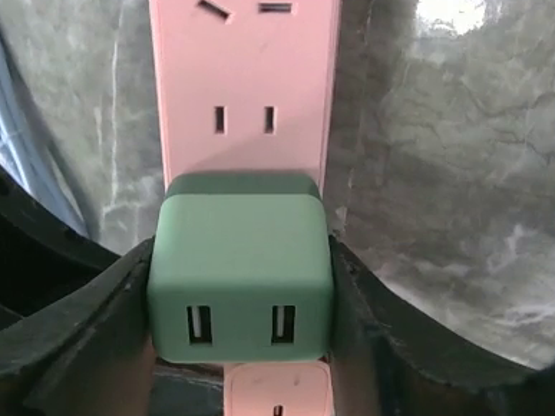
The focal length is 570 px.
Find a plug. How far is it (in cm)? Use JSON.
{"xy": [241, 289], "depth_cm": 11.9}
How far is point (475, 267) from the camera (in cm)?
16.5
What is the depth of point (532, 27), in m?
0.123
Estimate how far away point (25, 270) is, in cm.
20.2
